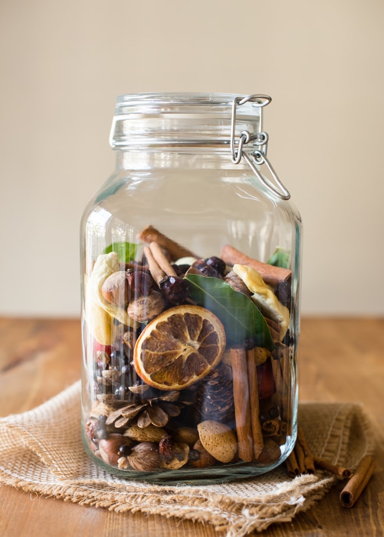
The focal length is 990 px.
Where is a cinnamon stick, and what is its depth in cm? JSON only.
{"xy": [242, 404], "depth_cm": 62.7}
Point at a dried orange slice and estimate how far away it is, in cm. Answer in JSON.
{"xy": [179, 347], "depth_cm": 61.2}
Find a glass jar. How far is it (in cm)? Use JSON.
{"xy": [190, 297], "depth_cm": 61.7}
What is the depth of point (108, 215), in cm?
65.6
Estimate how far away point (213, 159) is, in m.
0.663
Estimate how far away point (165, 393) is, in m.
0.620
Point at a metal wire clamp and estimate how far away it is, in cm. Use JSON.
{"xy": [256, 141], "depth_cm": 65.4}
